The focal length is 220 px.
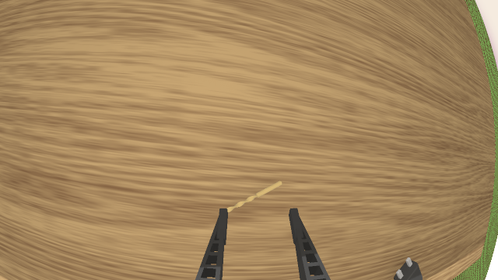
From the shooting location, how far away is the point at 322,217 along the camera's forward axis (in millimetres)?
210

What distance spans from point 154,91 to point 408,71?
325 mm

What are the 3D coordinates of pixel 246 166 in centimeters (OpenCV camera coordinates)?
(-0.2, 2.3, 19.6)

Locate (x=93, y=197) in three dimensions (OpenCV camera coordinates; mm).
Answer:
(-140, 51, 164)

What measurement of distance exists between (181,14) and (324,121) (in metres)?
0.179

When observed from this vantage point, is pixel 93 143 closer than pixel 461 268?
Yes

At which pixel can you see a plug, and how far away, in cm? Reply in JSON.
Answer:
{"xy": [409, 271], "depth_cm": 21.7}

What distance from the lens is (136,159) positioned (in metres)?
0.176

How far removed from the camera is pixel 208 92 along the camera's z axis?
19.3 cm

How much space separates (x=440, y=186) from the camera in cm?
26.2

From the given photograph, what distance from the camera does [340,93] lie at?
0.224 meters

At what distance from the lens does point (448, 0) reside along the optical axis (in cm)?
34.2

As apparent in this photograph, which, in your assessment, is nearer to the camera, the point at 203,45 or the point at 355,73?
the point at 203,45

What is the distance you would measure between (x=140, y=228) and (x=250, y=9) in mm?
238

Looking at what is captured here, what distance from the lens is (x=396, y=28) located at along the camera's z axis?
0.855 ft

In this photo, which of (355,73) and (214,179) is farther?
(355,73)

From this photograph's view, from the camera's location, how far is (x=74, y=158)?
0.161 meters

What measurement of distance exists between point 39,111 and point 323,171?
0.295 metres
